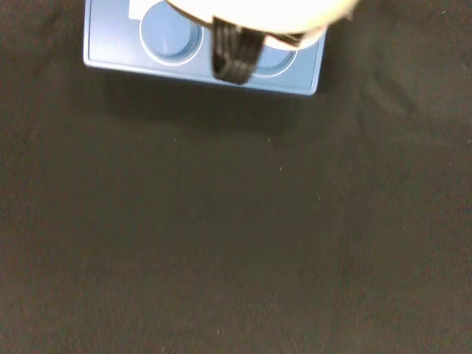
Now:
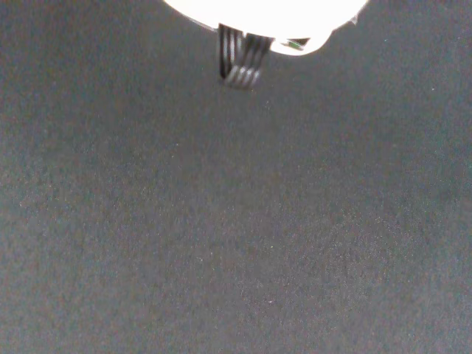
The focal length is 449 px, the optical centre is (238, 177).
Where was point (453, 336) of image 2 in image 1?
out of view
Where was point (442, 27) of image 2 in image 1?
[318, 153]
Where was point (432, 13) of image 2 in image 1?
[309, 145]
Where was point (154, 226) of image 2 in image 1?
[121, 323]
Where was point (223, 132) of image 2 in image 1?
[170, 242]
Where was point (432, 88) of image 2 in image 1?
[319, 195]
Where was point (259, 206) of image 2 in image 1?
[203, 297]
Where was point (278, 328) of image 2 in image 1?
out of view
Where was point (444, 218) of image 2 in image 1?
[347, 292]
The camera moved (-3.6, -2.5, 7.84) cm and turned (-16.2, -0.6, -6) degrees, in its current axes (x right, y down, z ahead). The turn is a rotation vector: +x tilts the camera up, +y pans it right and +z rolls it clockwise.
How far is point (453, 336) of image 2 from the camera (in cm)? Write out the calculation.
Same point in image 1: out of view, so can't triangulate
Depth by eye: about 25.1 cm
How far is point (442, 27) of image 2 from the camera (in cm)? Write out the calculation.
Same point in image 1: (318, 153)
Lens distortion: small
Without the rotation = (318, 153) rotated by (16.2, 0.6, 6) degrees = (337, 30)
Disparity in x = 337 - 442 = -105 px
Pixels from centre = 337 - 238 = 99 px
Depth = (focal length * move right - pixels from centre * move ahead) / disparity = (449 * (-3.6) - 99 * 7.84) / (-105) = (-1616.4 - 776.16) / (-105) = -2392.56 / (-105) = 22.8 cm
